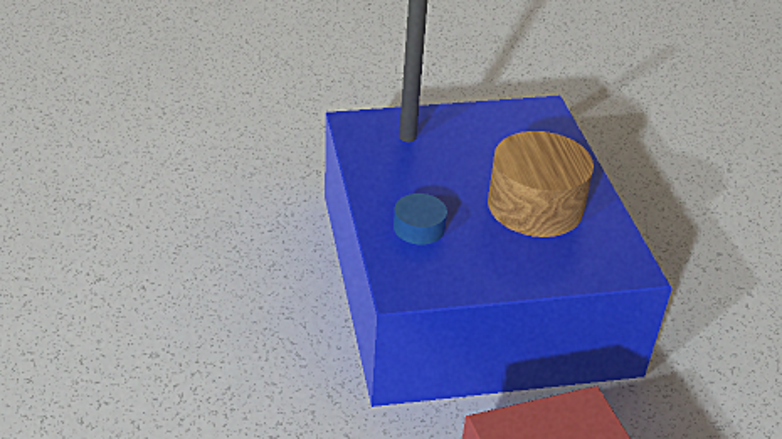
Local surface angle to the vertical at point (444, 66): 90 deg
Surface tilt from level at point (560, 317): 90 deg
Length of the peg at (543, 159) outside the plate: 0.017 metres
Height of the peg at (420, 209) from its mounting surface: 0.006 metres
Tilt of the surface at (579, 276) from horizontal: 0 deg
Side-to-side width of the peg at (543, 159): 0.028 metres
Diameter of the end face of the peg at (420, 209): 0.015 metres
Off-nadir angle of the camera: 49 deg
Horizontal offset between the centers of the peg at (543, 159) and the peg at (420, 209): 0.036 metres
